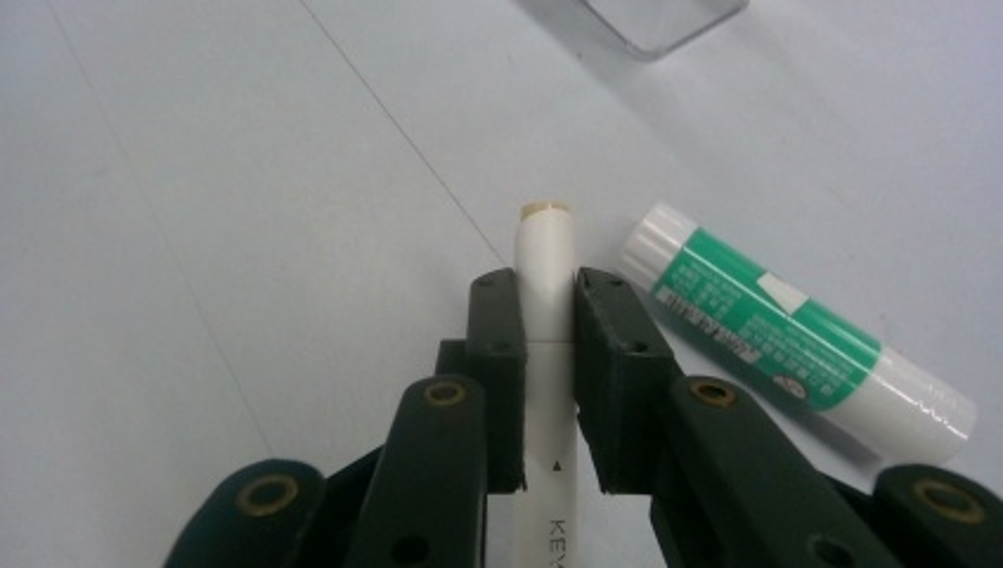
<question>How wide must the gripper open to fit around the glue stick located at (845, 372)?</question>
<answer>~2.5 cm</answer>
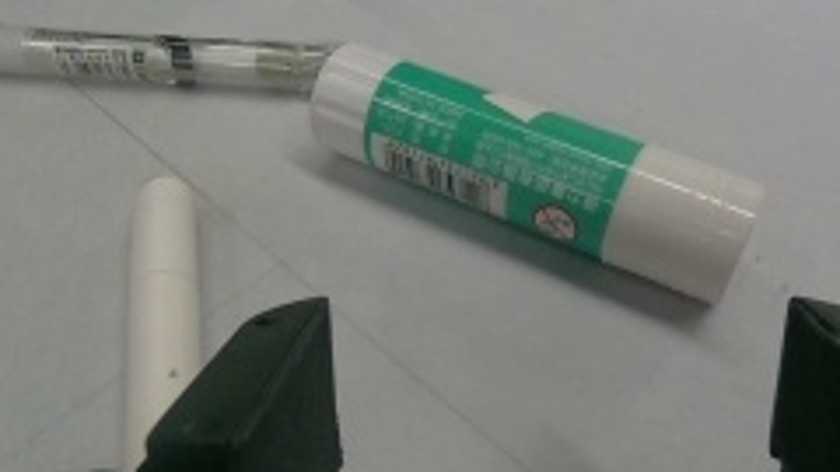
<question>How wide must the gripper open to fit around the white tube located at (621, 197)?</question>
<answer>~2.4 cm</answer>
